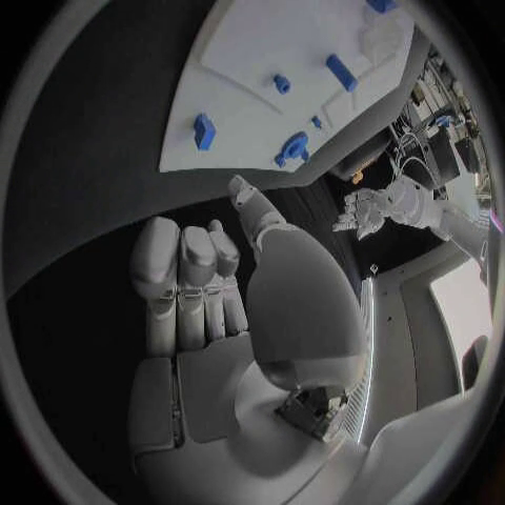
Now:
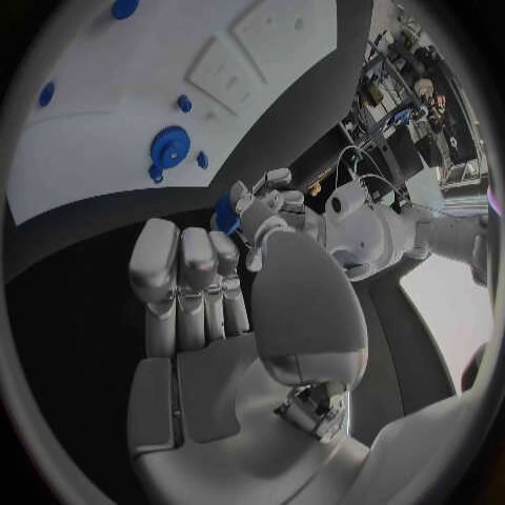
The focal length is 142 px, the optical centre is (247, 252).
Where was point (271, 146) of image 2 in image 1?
[339, 145]
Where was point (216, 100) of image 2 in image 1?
[328, 120]
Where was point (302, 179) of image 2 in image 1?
[347, 167]
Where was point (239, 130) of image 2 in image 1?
[328, 137]
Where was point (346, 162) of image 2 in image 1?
[389, 154]
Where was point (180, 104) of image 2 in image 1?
[316, 122]
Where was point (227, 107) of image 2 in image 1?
[331, 124]
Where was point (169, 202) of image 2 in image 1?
[268, 180]
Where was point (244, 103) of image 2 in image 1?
[339, 122]
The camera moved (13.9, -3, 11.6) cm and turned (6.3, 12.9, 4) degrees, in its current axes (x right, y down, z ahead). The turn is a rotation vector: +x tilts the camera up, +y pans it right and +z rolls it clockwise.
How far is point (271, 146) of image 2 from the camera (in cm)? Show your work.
Match in image 1: (339, 145)
Lens distortion: too large to triangulate
Depth by eye ≈ 36.5 cm
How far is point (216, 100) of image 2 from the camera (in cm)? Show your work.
Match in image 1: (328, 120)
Lens distortion: too large to triangulate
Depth by eye ≈ 15.0 cm
